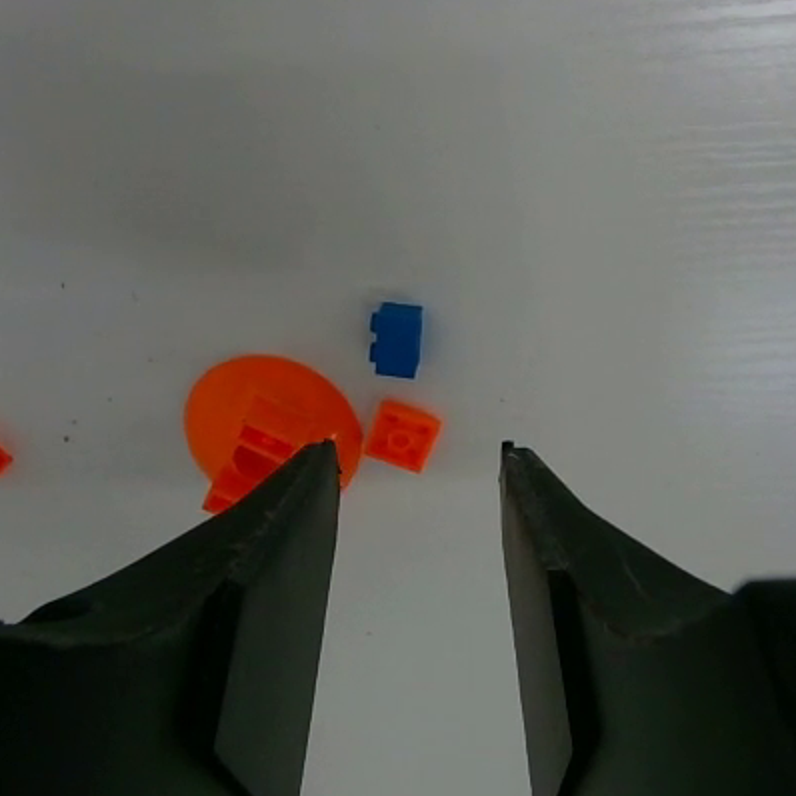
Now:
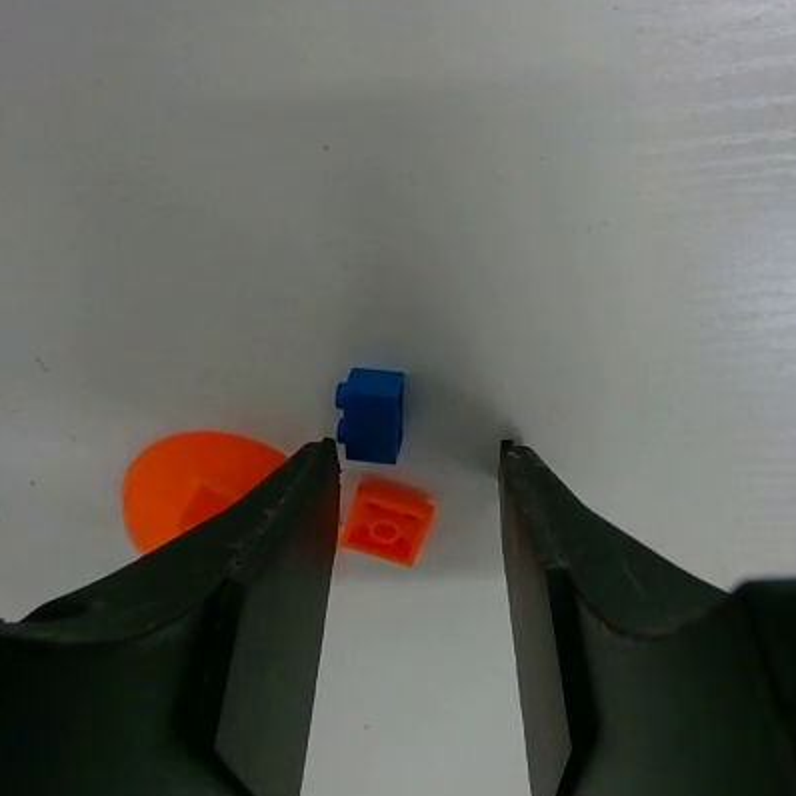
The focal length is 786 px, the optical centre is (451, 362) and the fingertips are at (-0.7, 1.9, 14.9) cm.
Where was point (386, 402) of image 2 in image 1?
[409, 330]
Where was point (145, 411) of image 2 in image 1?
[212, 338]
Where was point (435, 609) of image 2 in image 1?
[438, 513]
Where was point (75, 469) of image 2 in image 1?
[145, 387]
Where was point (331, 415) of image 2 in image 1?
[366, 338]
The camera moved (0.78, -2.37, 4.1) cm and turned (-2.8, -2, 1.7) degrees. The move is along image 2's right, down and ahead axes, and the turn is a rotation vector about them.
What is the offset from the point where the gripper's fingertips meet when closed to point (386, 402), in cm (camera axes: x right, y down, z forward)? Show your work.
Match in image 1: (409, 330)
Lens distortion: small
With the camera's turn undone = (409, 330) rotated by (2.8, 2, -1.7) degrees = (435, 292)
Disparity in y = 292 - 402 = -110 px
Pixels from centre = 292 - 362 = -70 px
Depth = (focal length * move down - pixels from centre * move ahead) / disparity = (786 * (-2.37) - (-70) * 4.1) / (-110) = (-1862.82 - (-287)) / (-110) = -1575.82 / (-110) = 14.3 cm
Right of the camera = (x - centre x) * depth / focal length = (386 - 451) * 14.3 / 786 = -1.2 cm
Down from the camera = (y - centre y) * depth / focal length = (402 - 362) * 14.3 / 786 = 0.7 cm
Offset = (right, down, depth) - fingertips = (-1.2, 0.7, 14.3) - (-0.7, 1.9, 14.9) = (-0.5, -1.2, -0.6) cm
Between the fingers? maybe
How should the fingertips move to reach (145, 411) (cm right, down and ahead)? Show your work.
Match in image 1: (212, 338)
Lens distortion: small
With the camera's turn undone = (212, 338) rotated by (2.8, 2, -1.7) degrees = (240, 307)
Disparity in y = 307 - 411 = -104 px
Pixels from centre = 307 - 362 = -55 px
Depth = (focal length * move down - pixels from centre * move ahead) / disparity = (786 * (-2.37) - (-55) * 4.1) / (-104) = (-1862.82 - (-225.5)) / (-104) = -1637.32 / (-104) = 15.7 cm
Right of the camera = (x - centre x) * depth / focal length = (145 - 451) * 15.7 / 786 = -6.1 cm
Down from the camera = (y - centre y) * depth / focal length = (411 - 362) * 15.7 / 786 = 1.0 cm
Offset = (right, down, depth) - fingertips = (-6.1, 1.0, 15.7) - (-0.7, 1.9, 14.9) = (-5.4, -0.9, 0.8) cm
Between the fingers? no
